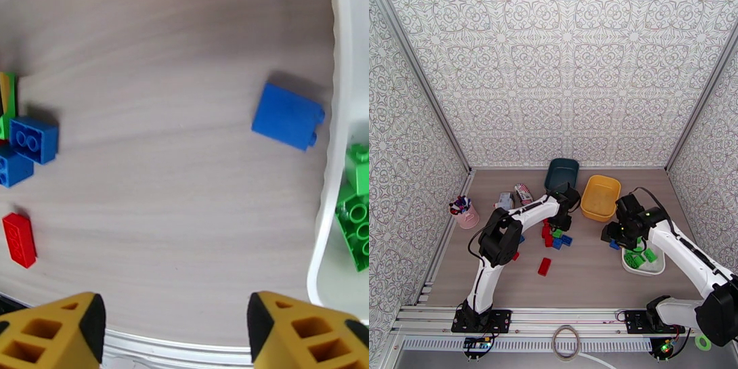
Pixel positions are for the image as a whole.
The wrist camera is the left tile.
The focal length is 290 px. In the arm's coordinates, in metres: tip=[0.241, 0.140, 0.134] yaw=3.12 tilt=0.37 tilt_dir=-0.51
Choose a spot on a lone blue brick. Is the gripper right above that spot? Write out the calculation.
Lone blue brick: pixel (288, 116)
Where the gripper would land: (241, 185)
Offset right in the image ≈ 0.029 m
Offset up in the image ≈ 0.053 m
Image right, in the arm's axes = (cos(yaw), sin(yaw)) = (cos(3.12), sin(3.12)) = (-1.000, 0.022)
Image up, in the arm's axes = (-sin(yaw), cos(yaw)) = (-0.022, -1.000)
Move = offset right × image right + offset up × image up = 0.029 × (-1.000, 0.022) + 0.053 × (-0.022, -1.000) = (-0.030, -0.052) m
Goal = tip + move = (0.241, 0.140) + (-0.030, -0.052) = (0.211, 0.088) m
Length of the move = √((-0.030)² + (-0.052)²) = 0.060 m
Lined up (within 0.02 m)? 0.060 ≥ 0.02, so no
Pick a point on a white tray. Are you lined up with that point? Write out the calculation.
White tray: pixel (345, 59)
Where the gripper would land: (241, 185)
Offset right in the image ≈ 0.052 m
Offset up in the image ≈ 0.086 m
Image right, in the arm's axes = (cos(yaw), sin(yaw)) = (cos(3.12), sin(3.12)) = (-1.000, 0.022)
Image up, in the arm's axes = (-sin(yaw), cos(yaw)) = (-0.022, -1.000)
Move = offset right × image right + offset up × image up = 0.052 × (-1.000, 0.022) + 0.086 × (-0.022, -1.000) = (-0.054, -0.085) m
Goal = tip + move = (0.241, 0.140) + (-0.054, -0.085) = (0.187, 0.055) m
Length of the move = √((-0.054)² + (-0.085)²) = 0.101 m
Lined up (within 0.02 m)? 0.101 ≥ 0.02, so no
